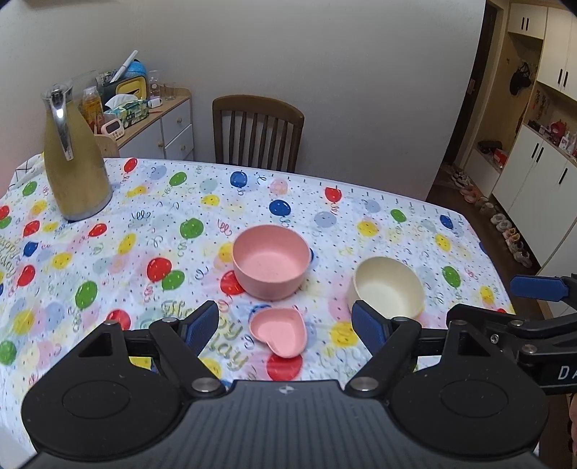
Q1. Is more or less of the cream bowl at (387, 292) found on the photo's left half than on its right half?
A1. Less

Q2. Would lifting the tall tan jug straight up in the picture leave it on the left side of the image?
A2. Yes

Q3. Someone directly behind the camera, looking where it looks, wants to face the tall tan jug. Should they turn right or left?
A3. Left

